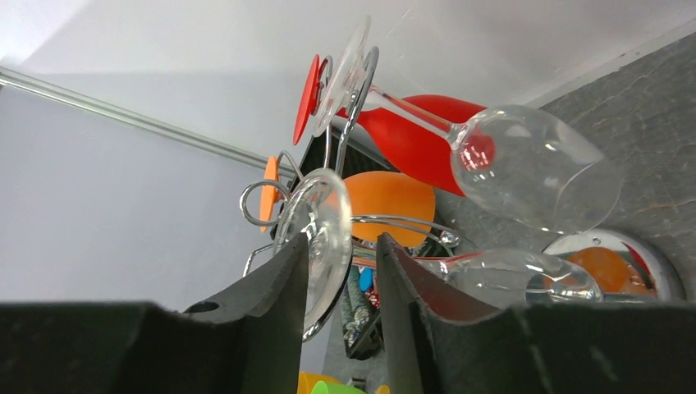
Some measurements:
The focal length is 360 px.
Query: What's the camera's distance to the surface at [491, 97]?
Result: It's roughly 57 cm from the lens.
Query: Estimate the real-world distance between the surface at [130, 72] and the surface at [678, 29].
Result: Around 89 cm, point to point.
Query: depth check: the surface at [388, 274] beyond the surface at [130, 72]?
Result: nope
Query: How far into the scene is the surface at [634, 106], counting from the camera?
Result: That's 39 cm.
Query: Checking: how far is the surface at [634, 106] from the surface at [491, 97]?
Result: roughly 21 cm
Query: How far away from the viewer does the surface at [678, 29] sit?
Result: 37 cm or so.
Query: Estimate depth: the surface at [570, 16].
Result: 41 cm or so.
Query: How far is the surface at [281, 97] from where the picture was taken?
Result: Somewhere near 71 cm.
